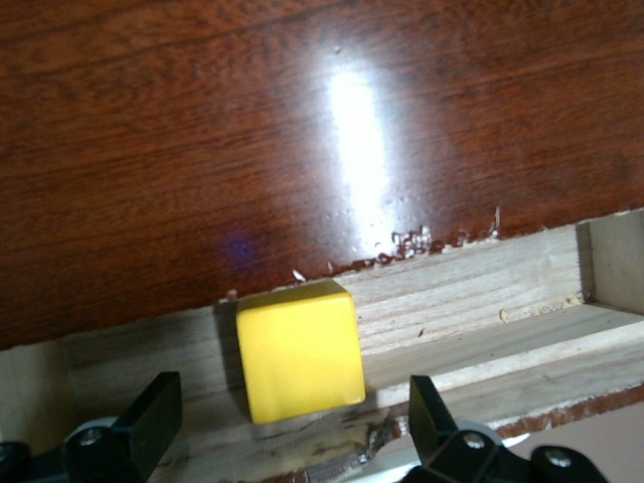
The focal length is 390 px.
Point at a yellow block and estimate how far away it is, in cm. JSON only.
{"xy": [298, 332], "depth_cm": 16.2}
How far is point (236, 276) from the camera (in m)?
0.118
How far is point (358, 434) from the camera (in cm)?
16.1
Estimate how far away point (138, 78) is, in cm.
11.0
